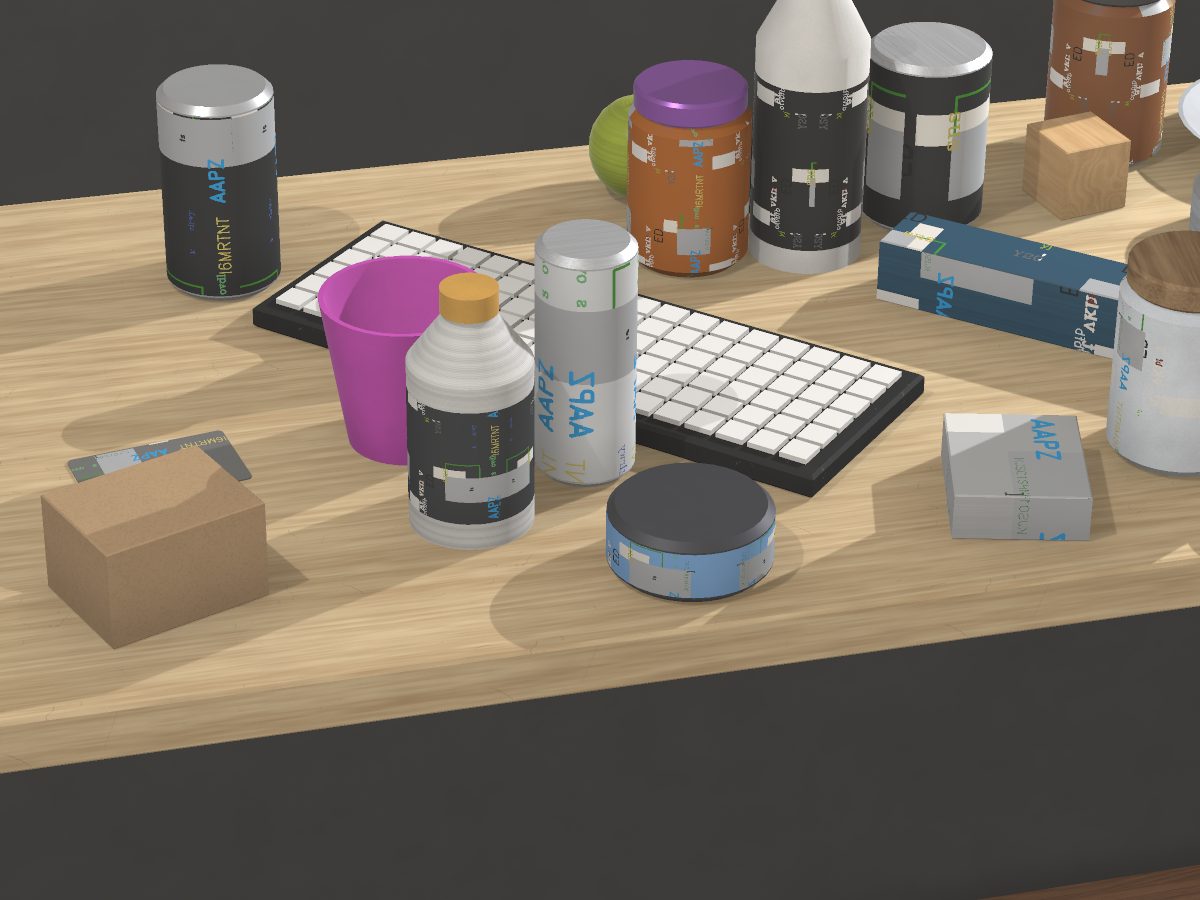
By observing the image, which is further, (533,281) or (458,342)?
(533,281)

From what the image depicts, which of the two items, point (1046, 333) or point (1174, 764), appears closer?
point (1046, 333)

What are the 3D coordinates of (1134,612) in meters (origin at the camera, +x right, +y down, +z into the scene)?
(0.272, 0.083, 1.760)

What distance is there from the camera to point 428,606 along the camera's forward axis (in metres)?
1.710

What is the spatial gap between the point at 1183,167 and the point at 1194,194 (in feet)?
0.336

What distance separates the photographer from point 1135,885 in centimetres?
281.8

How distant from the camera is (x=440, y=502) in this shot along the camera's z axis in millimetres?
1745

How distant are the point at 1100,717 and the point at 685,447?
997 mm

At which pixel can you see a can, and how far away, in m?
(926, 123), 2.022 m

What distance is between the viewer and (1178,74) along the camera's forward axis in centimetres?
246.0

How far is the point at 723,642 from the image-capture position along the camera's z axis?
1703 millimetres

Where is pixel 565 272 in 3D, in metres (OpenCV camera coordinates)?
(-0.017, -0.090, 1.744)

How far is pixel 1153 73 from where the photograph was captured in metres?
2.114

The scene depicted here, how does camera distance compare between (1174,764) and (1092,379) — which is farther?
(1174,764)

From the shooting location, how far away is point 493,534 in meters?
1.754

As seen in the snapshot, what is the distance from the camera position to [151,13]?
2239mm

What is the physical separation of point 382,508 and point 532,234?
32.3cm

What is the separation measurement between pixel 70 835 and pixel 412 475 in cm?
88.4
